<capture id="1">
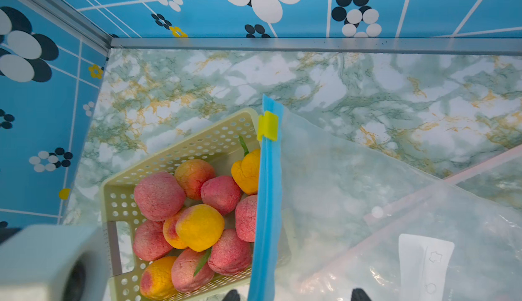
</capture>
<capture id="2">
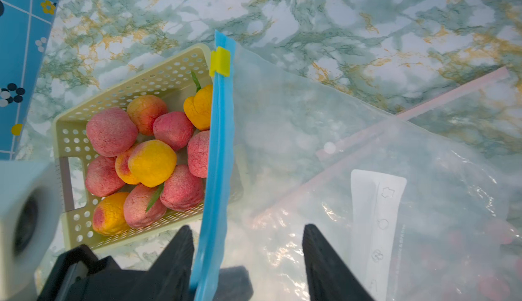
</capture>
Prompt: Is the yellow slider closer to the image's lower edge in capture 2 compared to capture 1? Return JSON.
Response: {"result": "no"}

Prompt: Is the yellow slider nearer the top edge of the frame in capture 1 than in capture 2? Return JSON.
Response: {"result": "no"}

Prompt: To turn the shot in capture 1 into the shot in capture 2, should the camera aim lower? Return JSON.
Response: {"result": "yes"}

